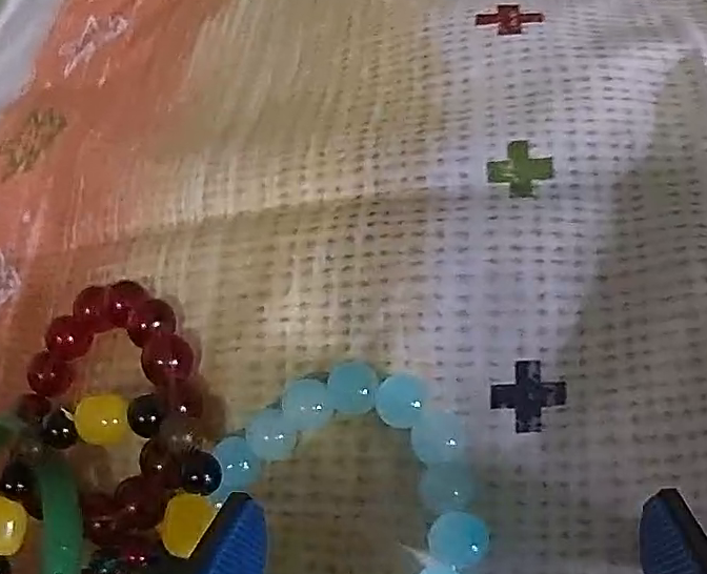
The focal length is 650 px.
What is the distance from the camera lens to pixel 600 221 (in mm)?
142

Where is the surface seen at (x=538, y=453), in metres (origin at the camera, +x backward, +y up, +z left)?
(-0.123, -0.033, -0.037)

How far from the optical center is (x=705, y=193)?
13.5 cm

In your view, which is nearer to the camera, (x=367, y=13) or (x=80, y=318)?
(x=80, y=318)

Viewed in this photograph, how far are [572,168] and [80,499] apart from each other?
0.492 feet

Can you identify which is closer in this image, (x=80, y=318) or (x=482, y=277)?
(x=482, y=277)

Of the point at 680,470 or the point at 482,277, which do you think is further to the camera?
the point at 482,277

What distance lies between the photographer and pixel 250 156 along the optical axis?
0.187m

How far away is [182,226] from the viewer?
184 millimetres

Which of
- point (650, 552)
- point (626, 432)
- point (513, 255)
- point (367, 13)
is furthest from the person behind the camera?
point (367, 13)

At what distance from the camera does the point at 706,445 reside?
0.110 meters

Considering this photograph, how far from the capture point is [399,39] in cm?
19.4

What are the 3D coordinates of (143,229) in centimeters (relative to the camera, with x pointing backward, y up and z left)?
(-19.0, 1.8, 6.4)

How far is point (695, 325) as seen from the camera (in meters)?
0.122

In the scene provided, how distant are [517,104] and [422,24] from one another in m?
0.051

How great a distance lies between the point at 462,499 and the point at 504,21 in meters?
0.141

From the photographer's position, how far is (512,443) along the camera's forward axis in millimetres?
126

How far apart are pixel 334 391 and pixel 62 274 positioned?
110mm

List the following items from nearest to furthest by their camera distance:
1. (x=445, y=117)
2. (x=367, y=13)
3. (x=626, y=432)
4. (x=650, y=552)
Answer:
(x=650, y=552) → (x=626, y=432) → (x=445, y=117) → (x=367, y=13)

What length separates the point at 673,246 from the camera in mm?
132

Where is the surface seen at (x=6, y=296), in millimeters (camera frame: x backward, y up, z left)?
(-203, -1, 122)

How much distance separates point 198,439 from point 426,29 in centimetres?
13.8
